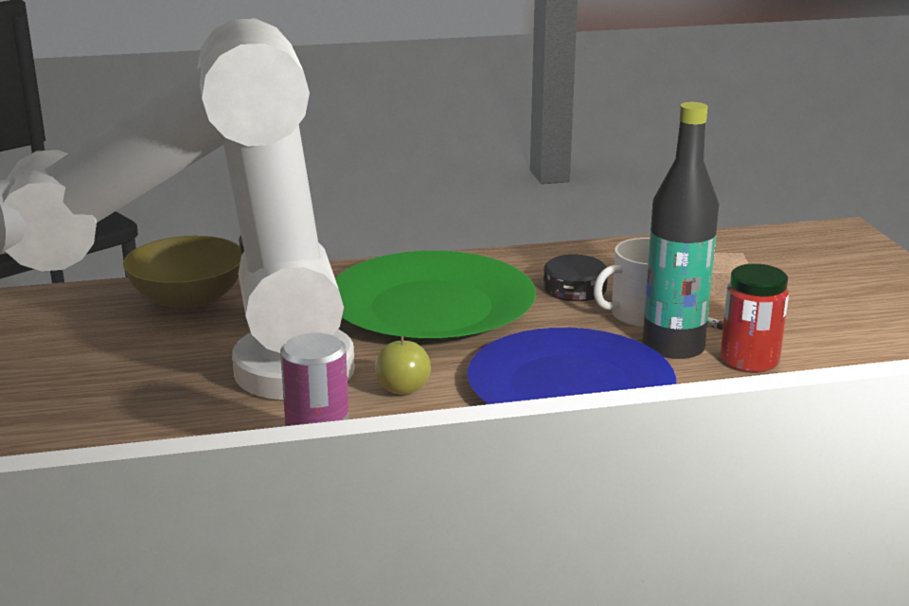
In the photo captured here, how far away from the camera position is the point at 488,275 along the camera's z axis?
1.66 metres

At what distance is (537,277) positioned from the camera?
168.7 cm

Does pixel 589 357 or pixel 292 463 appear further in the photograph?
pixel 589 357

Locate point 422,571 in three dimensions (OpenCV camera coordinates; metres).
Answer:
(-0.024, 0.199, 0.912)

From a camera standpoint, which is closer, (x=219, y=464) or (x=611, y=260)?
(x=219, y=464)

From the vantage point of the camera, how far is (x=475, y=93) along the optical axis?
5027 millimetres

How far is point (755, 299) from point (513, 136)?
316.4 centimetres

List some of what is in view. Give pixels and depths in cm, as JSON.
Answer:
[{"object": "bowl", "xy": [184, 267], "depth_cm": 167.2}, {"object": "jar", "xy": [755, 317], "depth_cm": 140.5}]

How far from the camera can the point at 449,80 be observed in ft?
17.10

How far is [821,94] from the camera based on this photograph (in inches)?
197.39

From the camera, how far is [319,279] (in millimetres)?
1336

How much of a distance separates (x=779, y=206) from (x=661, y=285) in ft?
8.36

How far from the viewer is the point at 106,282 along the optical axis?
5.490ft

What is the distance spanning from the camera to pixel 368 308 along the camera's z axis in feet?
5.21

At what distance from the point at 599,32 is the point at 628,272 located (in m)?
4.68

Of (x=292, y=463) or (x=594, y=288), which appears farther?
(x=594, y=288)

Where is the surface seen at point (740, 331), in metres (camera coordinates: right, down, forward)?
(0.331, 0.033, 1.420)

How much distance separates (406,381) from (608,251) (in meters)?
0.52
